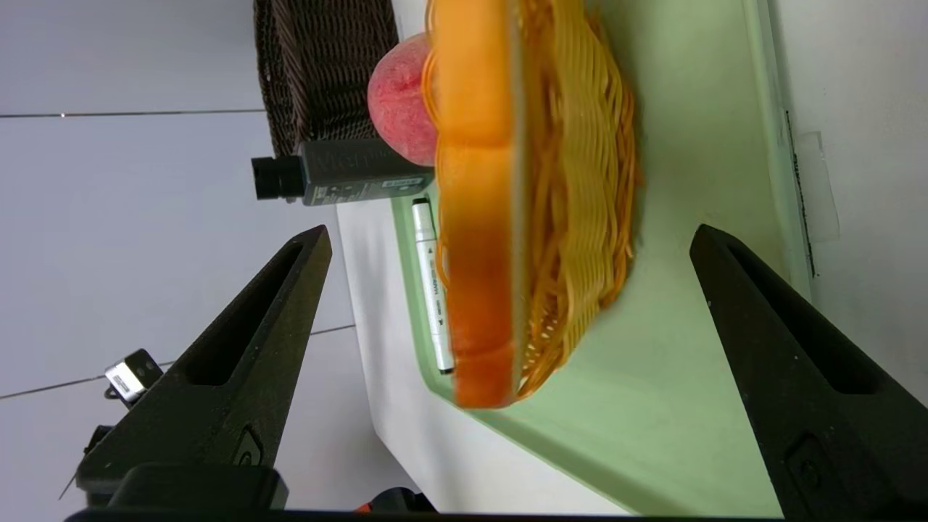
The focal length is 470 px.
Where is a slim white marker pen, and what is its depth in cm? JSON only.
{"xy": [433, 307], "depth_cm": 40.2}
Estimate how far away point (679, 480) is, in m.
0.190
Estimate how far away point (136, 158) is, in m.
0.757
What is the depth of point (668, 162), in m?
0.173
